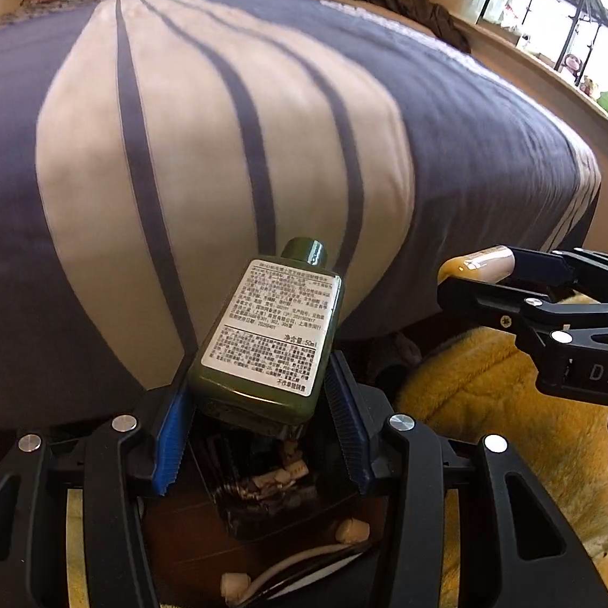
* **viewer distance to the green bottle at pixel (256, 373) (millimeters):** 95
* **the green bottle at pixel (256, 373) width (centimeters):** 4
